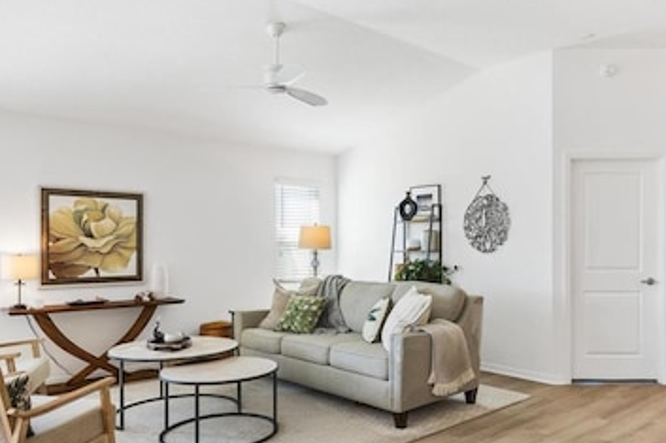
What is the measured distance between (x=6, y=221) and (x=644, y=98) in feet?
18.3

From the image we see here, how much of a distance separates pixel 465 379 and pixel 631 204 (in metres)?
2.23

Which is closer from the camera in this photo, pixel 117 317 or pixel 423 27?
pixel 423 27

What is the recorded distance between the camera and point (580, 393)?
4.35 metres

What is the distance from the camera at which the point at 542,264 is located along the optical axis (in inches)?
189

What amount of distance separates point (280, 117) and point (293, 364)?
2682mm

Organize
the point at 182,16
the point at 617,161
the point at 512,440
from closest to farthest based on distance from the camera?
the point at 512,440 < the point at 182,16 < the point at 617,161

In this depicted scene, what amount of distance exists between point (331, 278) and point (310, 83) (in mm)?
1847

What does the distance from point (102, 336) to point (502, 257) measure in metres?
3.85

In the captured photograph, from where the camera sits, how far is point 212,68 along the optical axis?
15.8 feet

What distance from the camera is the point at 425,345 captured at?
381 centimetres

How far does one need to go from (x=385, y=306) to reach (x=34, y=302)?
3.12m

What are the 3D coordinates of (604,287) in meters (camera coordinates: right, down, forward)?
(2.42, 0.59, 4.71)

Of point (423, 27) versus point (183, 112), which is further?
point (183, 112)

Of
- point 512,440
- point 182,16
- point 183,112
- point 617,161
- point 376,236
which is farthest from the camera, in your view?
point 376,236

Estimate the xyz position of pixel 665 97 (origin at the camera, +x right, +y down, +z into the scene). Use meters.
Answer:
(2.87, -1.07, 4.62)

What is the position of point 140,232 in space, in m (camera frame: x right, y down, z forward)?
(-1.88, 0.13, 5.79)

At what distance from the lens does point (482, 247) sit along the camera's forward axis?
535cm

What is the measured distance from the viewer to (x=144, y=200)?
5.84 metres

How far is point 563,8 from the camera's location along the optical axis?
12.8ft

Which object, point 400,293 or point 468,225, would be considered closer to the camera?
point 400,293

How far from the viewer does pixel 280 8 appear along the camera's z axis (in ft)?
13.2

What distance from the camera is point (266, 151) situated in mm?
6760
